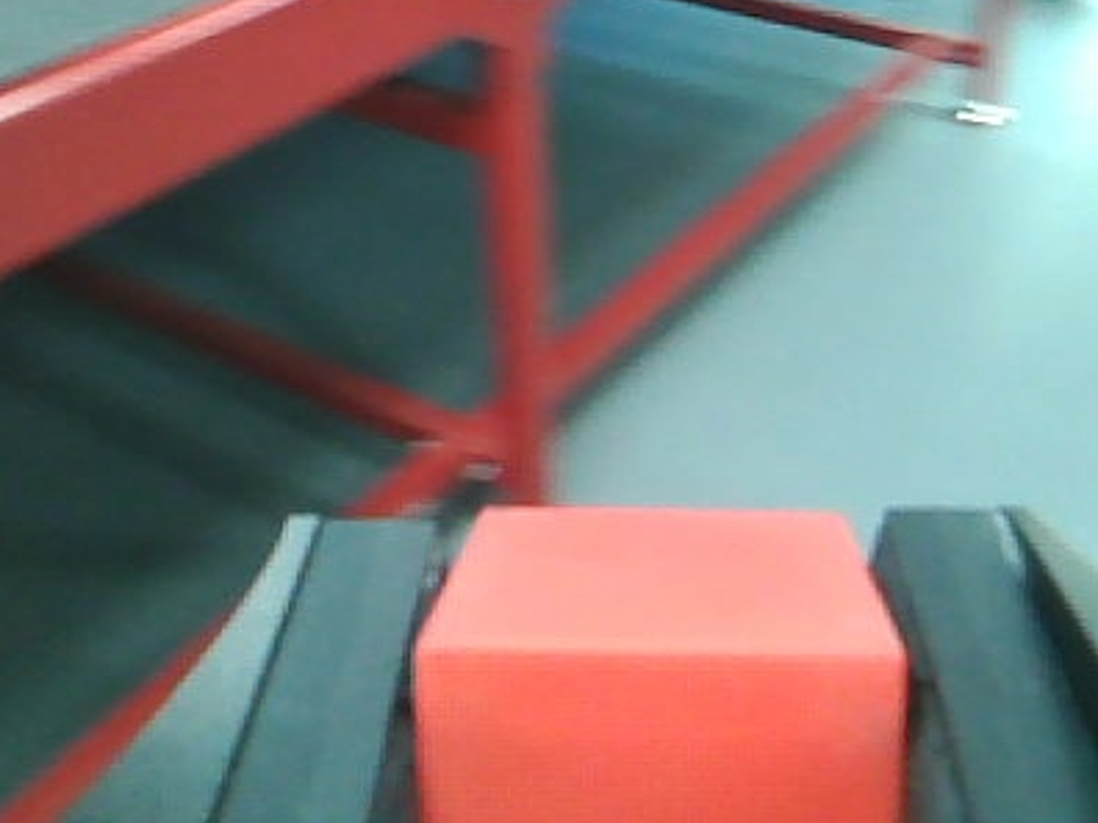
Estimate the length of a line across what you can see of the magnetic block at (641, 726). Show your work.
Physical size ≈ 3.4 cm
Edge pixels: (417, 726), (902, 726)
Size in pixels = 902 - 417 = 485 px
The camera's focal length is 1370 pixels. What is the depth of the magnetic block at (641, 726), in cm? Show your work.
Depth = focal length · physical size / size in pixels = 1370 · 3.4 / 485 = 9.6 cm
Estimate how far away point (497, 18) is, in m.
1.162
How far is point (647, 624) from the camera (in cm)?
10.0
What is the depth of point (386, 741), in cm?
9.0
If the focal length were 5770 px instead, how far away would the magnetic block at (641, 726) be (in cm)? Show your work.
Depth = focal length · physical size / size in pixels = 5770 · 3.4 / 485 = 40.4 cm
